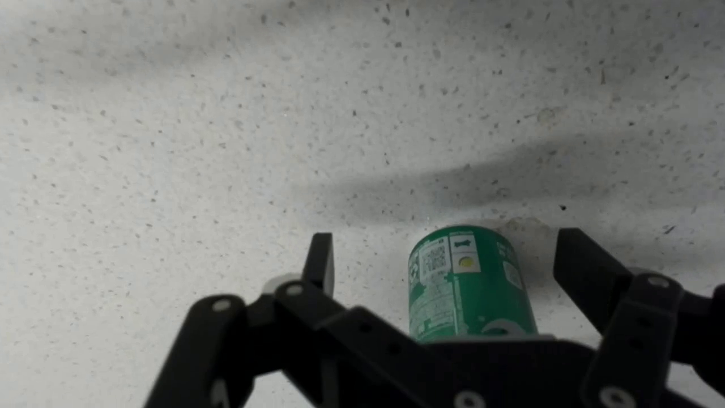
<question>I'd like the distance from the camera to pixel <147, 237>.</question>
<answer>The distance between the lens and pixel <147, 237> is 23.6 cm.</answer>
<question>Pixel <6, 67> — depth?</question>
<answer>Looking through the camera, pixel <6, 67> is about 17.6 cm away.</answer>
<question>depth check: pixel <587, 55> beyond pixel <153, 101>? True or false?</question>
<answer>false</answer>
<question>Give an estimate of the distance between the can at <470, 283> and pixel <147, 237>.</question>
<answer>The distance of the can at <470, 283> from pixel <147, 237> is about 17.9 cm.</answer>
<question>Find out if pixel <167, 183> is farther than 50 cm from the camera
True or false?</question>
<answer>false</answer>
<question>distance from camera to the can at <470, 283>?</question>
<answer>From the lens, the can at <470, 283> is about 18.3 cm away.</answer>
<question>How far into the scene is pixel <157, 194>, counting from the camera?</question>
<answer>Pixel <157, 194> appears at a camera distance of 21.4 cm.</answer>
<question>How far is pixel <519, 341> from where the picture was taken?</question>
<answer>The camera is separated from pixel <519, 341> by 9.3 cm.</answer>
